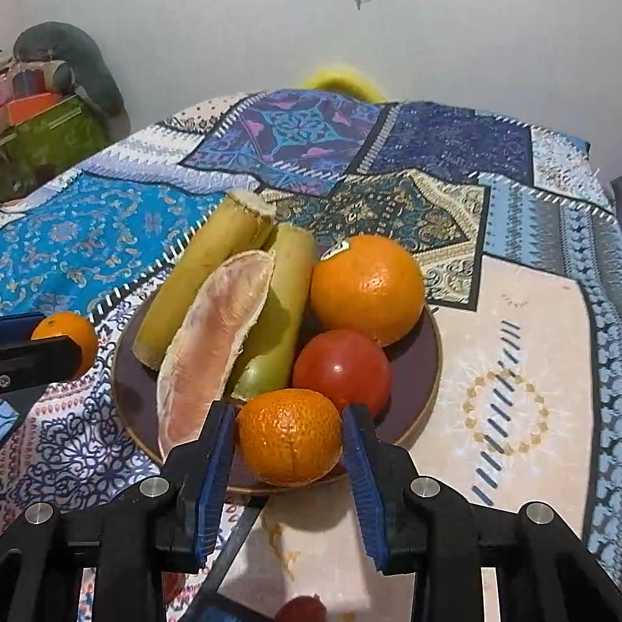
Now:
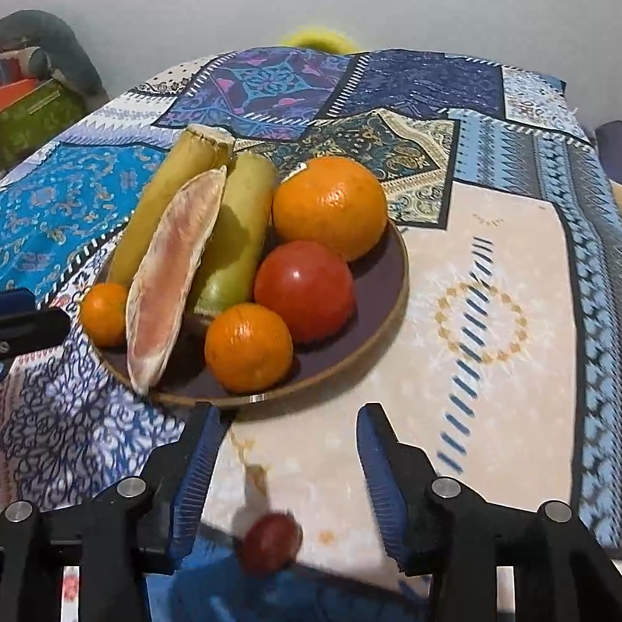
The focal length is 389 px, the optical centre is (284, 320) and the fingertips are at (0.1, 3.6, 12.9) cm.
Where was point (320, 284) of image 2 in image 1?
[359, 376]
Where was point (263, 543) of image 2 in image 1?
out of view
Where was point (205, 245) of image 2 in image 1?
[248, 331]
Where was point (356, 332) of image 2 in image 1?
[389, 423]
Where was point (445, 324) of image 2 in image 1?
[472, 414]
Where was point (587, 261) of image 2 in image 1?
[608, 347]
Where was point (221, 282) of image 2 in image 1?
[260, 367]
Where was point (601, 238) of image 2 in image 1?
[621, 320]
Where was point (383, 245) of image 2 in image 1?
[418, 329]
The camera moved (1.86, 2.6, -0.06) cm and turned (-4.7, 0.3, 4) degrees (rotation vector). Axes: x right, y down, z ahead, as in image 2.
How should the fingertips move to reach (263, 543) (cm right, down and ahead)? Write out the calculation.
Same point in image 1: out of view, so can't triangulate
Depth by eye ≈ 12.9 cm
Right of the camera ≈ -0.8 cm
Down from the camera ≈ 8.4 cm
From the fingertips = (right, down, depth) - fingertips = (-0.8, 8.4, 12.9) - (0.1, 3.6, 12.9) = (-0.9, 4.8, 0.0) cm
Between the fingers? no
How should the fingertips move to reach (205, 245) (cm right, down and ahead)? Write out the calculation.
Same point in image 1: (248, 331)
Lens distortion: small
Without the rotation = (248, 331) rotated by (4.7, -0.3, -4) degrees = (246, 302)
Shift in y = 302 - 245 = 57 px
Pixels from centre = 302 - 320 = -18 px
Depth = (focal length · move down - pixels from centre · move ahead) / shift = (389 · 2.6 - (-18) · (-0.06)) / 57 = (1011.4 - 1.08) / 57 = 1010.32 / 57 = 17.7 cm
Right of the camera = (x - centre x) · depth / focal length = (205 - 284) · 17.7 / 389 = -3.6 cm
Down from the camera = (y - centre y) · depth / focal length = (245 - 320) · 17.7 / 389 = -3.4 cm
From the fingertips = (right, down, depth) - fingertips = (-3.6, -3.4, 17.7) - (0.1, 3.6, 12.9) = (-3.7, -7.0, 4.8) cm
Between the fingers? no
